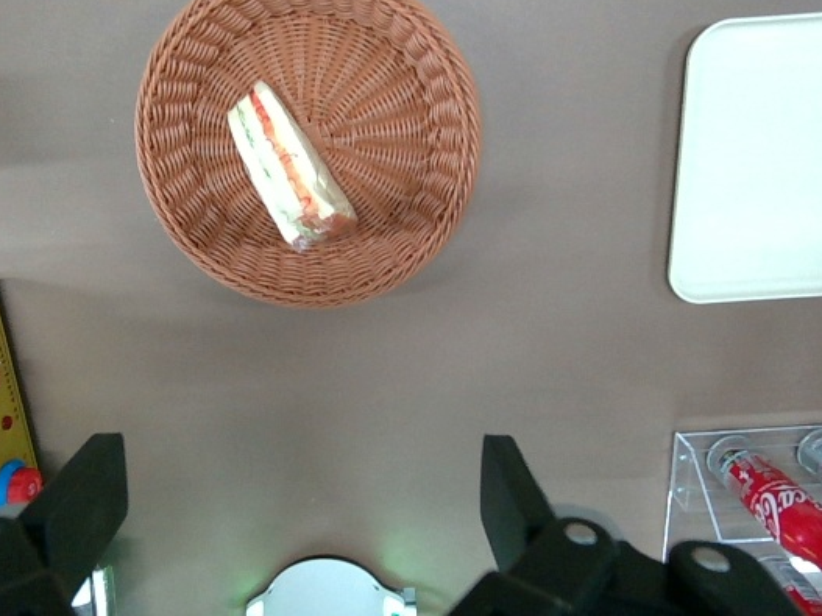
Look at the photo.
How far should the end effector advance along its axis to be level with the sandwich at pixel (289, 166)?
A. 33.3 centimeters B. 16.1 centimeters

A.

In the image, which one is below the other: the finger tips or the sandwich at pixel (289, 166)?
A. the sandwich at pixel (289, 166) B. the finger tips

B.

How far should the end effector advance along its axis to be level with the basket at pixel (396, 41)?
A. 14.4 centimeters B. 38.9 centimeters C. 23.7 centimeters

B.

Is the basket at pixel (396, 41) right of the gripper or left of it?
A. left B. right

B.

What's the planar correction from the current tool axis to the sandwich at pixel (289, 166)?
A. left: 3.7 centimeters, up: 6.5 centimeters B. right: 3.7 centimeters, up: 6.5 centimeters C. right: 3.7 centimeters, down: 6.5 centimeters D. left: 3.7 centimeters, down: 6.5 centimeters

A.

